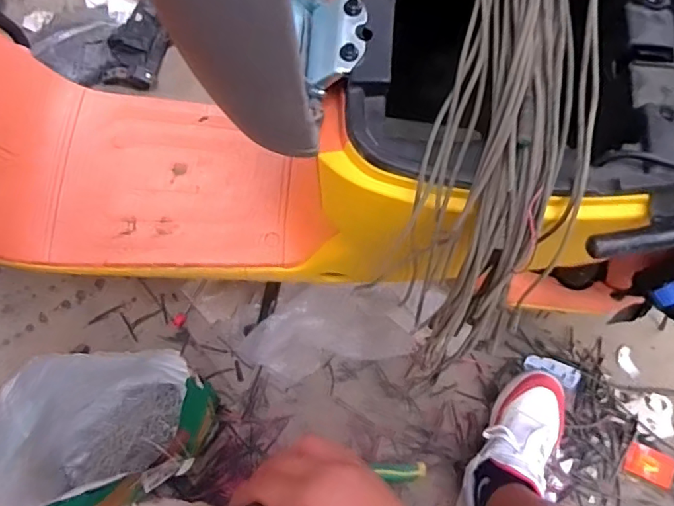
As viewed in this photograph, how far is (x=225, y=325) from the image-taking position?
37.08 inches

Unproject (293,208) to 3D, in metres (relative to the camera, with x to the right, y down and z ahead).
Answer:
(-0.062, -0.061, 0.735)

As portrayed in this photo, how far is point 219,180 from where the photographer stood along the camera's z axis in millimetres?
754

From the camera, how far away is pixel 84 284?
960 mm

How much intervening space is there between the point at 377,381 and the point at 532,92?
63.8 centimetres

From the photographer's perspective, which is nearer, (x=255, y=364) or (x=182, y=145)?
(x=182, y=145)

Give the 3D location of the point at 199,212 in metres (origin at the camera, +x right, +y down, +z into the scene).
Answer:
(-0.196, -0.057, 0.743)

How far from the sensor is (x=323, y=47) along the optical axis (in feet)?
1.457

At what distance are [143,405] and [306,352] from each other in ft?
0.914

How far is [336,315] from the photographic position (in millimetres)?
945

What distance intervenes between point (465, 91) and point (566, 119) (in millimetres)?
76

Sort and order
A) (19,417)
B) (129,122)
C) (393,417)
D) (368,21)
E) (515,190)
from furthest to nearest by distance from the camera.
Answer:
(393,417), (129,122), (19,417), (368,21), (515,190)

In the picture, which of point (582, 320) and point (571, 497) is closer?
point (571, 497)

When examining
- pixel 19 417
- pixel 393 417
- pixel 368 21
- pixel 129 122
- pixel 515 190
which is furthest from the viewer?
pixel 393 417

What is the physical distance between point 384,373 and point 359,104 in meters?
0.598

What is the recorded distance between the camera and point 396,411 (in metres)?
0.904

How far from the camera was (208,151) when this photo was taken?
764 mm

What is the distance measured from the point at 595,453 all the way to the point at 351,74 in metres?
0.777

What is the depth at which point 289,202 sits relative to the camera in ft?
2.420

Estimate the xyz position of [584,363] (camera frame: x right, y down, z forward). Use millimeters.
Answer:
(439, 197, 946)

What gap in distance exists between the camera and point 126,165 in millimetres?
761

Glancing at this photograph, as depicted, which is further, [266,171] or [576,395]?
[576,395]

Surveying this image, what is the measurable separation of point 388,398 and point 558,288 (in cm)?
33.6
